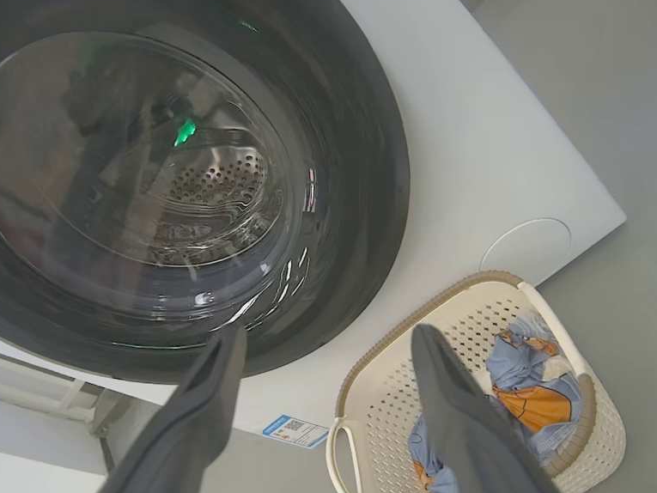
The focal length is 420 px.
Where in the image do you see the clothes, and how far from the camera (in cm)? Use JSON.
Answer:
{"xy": [533, 397], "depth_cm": 39.4}

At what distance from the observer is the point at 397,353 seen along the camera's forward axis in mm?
535

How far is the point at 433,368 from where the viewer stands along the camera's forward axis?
8.7 centimetres

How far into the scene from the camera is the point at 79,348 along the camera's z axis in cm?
46.1

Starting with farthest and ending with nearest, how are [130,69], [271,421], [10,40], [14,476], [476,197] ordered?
[14,476] → [271,421] → [476,197] → [130,69] → [10,40]

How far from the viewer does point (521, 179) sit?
1.434ft

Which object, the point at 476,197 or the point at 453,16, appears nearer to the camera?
the point at 453,16

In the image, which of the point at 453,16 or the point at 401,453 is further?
the point at 401,453

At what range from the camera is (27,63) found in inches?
12.67

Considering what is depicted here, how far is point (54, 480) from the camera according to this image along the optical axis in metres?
1.325

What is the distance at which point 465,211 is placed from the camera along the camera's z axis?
45.0 cm

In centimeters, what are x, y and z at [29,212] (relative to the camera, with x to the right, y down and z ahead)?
(-29.2, -3.3, 40.8)

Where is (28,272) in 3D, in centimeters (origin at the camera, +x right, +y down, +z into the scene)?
(-30.8, 2.6, 42.1)

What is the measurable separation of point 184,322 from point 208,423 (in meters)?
0.439

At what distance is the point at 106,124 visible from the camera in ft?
1.265

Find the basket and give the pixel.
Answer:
[447, 319]

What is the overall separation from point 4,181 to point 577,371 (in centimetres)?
52.2

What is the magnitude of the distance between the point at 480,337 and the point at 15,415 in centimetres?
187.3

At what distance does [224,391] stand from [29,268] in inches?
17.38
